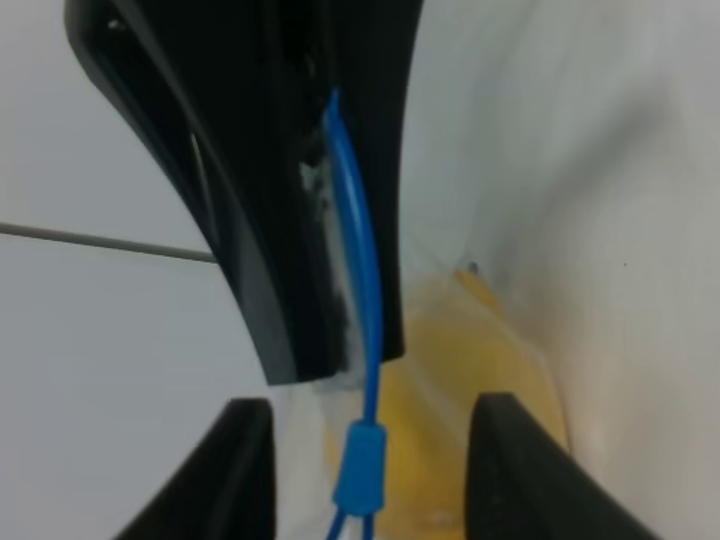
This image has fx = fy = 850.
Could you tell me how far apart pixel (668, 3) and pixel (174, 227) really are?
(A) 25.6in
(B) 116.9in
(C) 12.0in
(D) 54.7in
C
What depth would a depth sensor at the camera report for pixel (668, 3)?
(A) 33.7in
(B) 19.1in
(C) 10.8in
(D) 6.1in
C
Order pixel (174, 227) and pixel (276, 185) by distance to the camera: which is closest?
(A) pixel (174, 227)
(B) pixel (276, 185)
B
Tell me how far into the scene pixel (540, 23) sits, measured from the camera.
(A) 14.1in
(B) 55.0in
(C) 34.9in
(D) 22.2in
A
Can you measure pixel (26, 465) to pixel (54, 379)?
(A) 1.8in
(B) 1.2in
A
